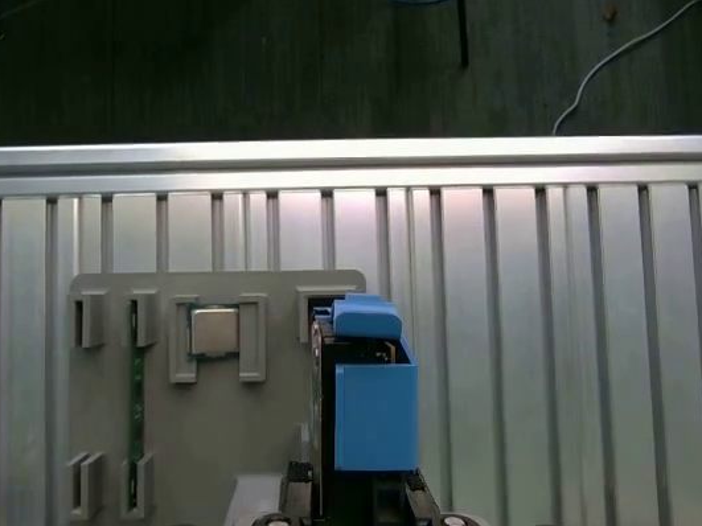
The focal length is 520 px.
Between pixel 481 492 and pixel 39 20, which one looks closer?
pixel 481 492

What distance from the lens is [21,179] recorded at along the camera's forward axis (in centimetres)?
35.7

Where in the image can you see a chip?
(216, 329)

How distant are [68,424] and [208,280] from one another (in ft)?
0.456

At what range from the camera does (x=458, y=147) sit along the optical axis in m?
0.389

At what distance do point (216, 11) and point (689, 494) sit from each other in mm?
1236

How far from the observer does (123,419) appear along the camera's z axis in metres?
0.349

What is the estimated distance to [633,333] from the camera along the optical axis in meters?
0.392

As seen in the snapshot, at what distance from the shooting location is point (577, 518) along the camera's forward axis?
0.380m

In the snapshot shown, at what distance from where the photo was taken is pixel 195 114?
1170 millimetres

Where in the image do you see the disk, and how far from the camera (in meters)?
(370, 413), 0.124 meters

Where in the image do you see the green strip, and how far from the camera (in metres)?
(138, 385), 0.339 metres

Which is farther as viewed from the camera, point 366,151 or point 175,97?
point 175,97

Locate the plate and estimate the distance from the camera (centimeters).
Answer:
[246, 423], 35.6 centimeters

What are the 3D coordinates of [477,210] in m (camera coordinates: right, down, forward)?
(0.093, -0.038, 0.388)

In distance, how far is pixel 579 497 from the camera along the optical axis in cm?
38.1

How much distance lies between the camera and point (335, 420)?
0.128m

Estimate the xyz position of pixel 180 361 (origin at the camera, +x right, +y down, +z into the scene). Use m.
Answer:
(-0.115, 0.066, 0.347)

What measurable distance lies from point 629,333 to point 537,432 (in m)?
0.100

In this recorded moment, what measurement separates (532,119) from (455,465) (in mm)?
1059

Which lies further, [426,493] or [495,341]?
[495,341]
